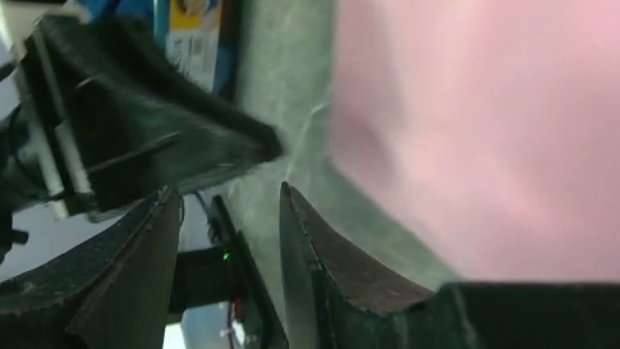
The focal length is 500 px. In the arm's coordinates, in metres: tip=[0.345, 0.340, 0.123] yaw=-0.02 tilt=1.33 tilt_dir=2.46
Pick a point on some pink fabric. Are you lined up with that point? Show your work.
Pink fabric: pixel (488, 109)
Spot straight below the gripper: (469, 172)
Error right in the picture ≈ 0.005 m
Error up in the picture ≈ 0.023 m
Picture right, in the arm's axes = (cos(yaw), sin(yaw)) = (cos(-0.02), sin(-0.02)) = (1.000, -0.020)
Picture up, in the arm's axes = (-sin(yaw), cos(yaw)) = (0.020, 1.000)
Move = error right × picture right + error up × picture up = 0.005 × (1.000, -0.020) + 0.023 × (0.020, 1.000) = (0.005, 0.023) m
Target = tip + move = (0.345, 0.340) + (0.005, 0.023) = (0.350, 0.363) m
Length of the move = √(0.005² + 0.023²) = 0.024 m
Lined up (within 0.02 m)? 0.024 ≥ 0.02, so no
